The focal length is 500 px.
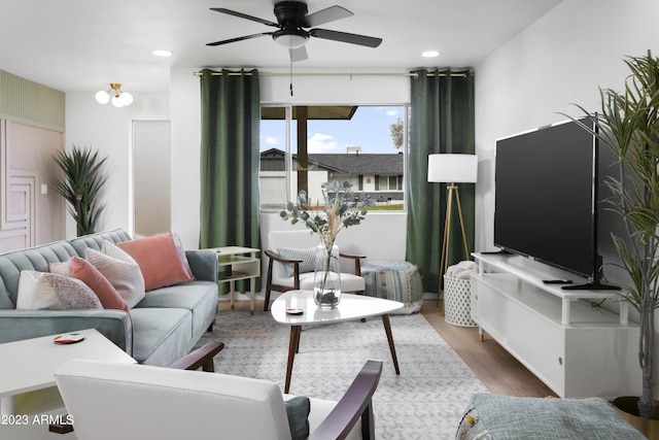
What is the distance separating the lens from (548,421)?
1612mm

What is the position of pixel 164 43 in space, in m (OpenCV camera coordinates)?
(-1.48, -1.58, 4.48)

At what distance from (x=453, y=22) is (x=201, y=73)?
272 centimetres

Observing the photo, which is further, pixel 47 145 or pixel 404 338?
pixel 47 145

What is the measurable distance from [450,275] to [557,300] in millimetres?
1525

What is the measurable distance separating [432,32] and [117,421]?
3865 millimetres

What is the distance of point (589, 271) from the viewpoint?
276cm

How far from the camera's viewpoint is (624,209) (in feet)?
7.50

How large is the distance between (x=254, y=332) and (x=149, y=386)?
3232mm

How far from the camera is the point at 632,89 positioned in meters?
2.78

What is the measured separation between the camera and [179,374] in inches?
45.7

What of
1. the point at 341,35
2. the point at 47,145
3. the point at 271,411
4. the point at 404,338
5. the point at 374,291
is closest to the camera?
the point at 271,411

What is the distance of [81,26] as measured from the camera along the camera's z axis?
3982 millimetres

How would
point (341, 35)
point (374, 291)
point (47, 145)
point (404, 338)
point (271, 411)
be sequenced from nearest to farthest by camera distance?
1. point (271, 411)
2. point (341, 35)
3. point (404, 338)
4. point (374, 291)
5. point (47, 145)

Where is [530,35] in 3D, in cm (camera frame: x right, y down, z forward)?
(161, -147, 399)

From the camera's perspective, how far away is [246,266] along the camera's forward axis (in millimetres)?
5301

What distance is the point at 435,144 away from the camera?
17.7 ft

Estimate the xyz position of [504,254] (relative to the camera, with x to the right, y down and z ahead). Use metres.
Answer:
(1.45, 0.28, 4.15)

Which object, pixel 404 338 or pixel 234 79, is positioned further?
pixel 234 79

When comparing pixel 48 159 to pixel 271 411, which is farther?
pixel 48 159

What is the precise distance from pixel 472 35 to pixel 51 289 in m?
3.69

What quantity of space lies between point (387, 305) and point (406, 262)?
6.39 ft

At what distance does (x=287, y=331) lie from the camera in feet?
14.2
